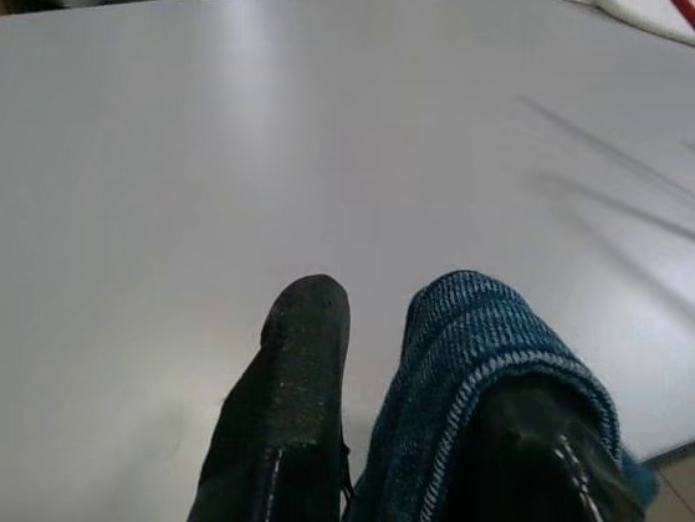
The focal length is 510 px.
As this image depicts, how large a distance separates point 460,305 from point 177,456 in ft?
0.37

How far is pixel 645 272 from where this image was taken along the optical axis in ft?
0.72

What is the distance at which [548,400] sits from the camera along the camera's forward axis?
0.06m

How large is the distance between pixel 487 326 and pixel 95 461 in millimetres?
135

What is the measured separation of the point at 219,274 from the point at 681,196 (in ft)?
0.75

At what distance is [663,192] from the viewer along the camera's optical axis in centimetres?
26.0

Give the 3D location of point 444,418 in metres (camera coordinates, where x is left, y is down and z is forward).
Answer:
(-0.012, 0.020, 0.064)

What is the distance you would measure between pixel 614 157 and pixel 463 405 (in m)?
0.27

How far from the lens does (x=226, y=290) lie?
0.21m

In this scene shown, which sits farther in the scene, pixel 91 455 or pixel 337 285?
pixel 91 455

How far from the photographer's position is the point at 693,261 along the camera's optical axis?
0.22 meters

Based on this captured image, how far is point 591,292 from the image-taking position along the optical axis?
212 mm

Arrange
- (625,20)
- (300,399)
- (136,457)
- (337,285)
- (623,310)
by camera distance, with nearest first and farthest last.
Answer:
(300,399) < (337,285) < (136,457) < (623,310) < (625,20)

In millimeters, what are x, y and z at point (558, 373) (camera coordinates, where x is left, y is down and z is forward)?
(-26, 14, 64)

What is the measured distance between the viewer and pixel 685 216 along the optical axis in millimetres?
246

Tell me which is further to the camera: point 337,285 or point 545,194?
point 545,194

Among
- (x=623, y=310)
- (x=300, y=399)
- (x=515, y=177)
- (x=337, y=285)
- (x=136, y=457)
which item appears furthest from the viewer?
(x=515, y=177)

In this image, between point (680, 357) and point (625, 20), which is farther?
point (625, 20)

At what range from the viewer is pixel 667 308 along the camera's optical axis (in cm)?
20.4

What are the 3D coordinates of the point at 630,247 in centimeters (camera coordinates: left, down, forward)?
(-12.9, -0.6, 23.2)

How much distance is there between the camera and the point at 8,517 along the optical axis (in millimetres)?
140

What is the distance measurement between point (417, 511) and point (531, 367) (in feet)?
0.08

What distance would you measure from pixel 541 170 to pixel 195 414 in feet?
0.71
